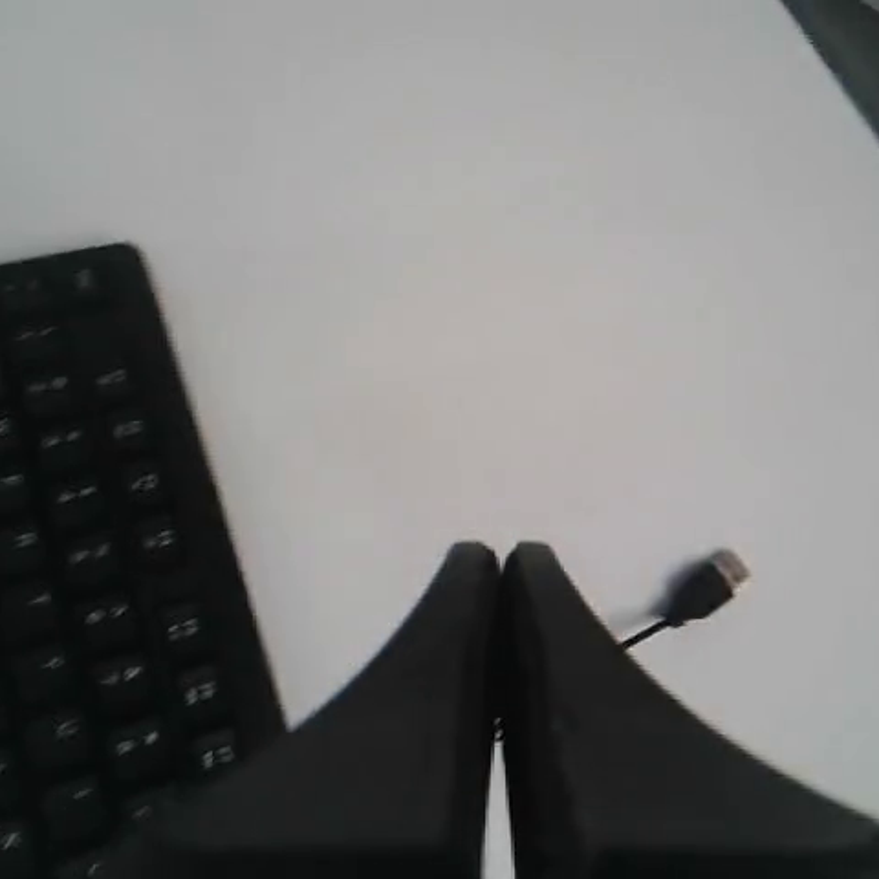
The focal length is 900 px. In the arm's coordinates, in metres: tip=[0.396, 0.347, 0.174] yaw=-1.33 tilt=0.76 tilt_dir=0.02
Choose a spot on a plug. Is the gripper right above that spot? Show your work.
Plug: pixel (711, 588)
Going straight down, the gripper lands at: (356, 718)
Gap right in the image ≈ 0.125 m
Gap up in the image ≈ 0.047 m
Image right, in the arm's axes = (cos(yaw), sin(yaw)) = (cos(-1.33), sin(-1.33)) = (0.238, -0.971)
Image up, in the arm's axes = (-sin(yaw), cos(yaw)) = (0.971, 0.238)
Move = gap right × image right + gap up × image up = 0.125 × (0.238, -0.971) + 0.047 × (0.971, 0.238) = (0.075, -0.110) m
New position = tip + move = (0.396, 0.347) + (0.075, -0.110) = (0.471, 0.237) m
Distance to move = √(0.075² + (-0.110)²) = 0.133 m
Lined up (within 0.02 m)? 0.133 ≥ 0.02, so no
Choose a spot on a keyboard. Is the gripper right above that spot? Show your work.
Keyboard: pixel (54, 550)
Going straight down, the gripper lands at: (356, 718)
Gap right in the image ≈ -0.093 m
Gap up in the image ≈ 0.044 m
Image right, in the arm's axes = (cos(yaw), sin(yaw)) = (cos(-1.33), sin(-1.33)) = (0.238, -0.971)
Image up, in the arm's axes = (-sin(yaw), cos(yaw)) = (0.971, 0.238)
Move = gap right × image right + gap up × image up = -0.093 × (0.238, -0.971) + 0.044 × (0.971, 0.238) = (0.021, 0.101) m
New position = tip + move = (0.396, 0.347) + (0.021, 0.101) = (0.417, 0.448) m
Distance to move = √(0.021² + 0.101²) = 0.103 m
Lined up (within 0.02 m)? 0.103 ≥ 0.02, so no
